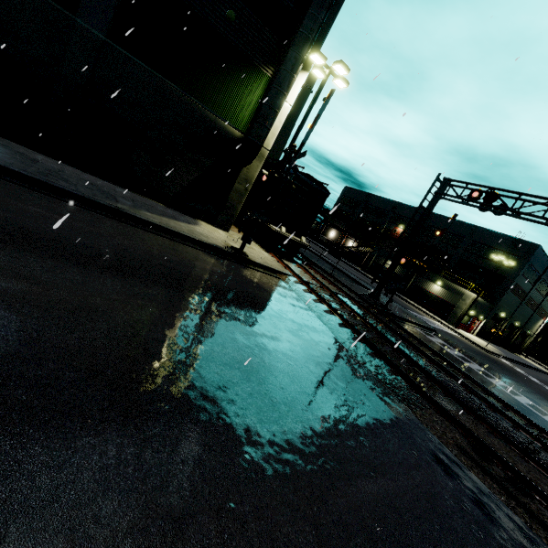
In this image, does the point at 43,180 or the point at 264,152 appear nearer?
the point at 43,180

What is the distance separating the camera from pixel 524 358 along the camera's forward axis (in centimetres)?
5608

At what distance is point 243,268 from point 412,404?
295 inches

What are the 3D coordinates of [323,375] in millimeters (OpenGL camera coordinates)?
(1142, -2343, -6806)

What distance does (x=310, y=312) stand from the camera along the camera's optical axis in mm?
11120

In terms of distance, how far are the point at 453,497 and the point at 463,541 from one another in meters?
0.90

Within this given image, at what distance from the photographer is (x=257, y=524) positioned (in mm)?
3011

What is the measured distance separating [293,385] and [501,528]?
161 inches

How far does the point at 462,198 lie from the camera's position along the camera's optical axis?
16615mm

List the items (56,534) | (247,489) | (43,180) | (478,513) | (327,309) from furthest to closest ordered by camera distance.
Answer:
(327,309) → (43,180) → (478,513) → (247,489) → (56,534)

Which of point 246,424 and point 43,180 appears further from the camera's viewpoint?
point 43,180

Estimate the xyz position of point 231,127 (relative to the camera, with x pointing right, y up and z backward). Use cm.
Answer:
(-213, 724, -1433)

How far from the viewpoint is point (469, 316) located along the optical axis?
39.4 m

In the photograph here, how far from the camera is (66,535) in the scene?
2.24 meters

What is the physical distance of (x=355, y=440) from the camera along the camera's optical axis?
16.9 feet

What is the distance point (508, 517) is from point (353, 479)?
3.57 metres

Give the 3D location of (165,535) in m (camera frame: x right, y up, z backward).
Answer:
(-0.92, -2.22, -2.54)

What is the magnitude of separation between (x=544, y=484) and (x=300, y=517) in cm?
770

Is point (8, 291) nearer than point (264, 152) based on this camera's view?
Yes

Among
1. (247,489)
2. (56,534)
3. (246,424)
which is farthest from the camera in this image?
(246,424)

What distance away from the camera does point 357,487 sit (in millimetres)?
4160

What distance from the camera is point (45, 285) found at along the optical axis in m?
4.73

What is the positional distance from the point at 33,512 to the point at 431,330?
2606cm
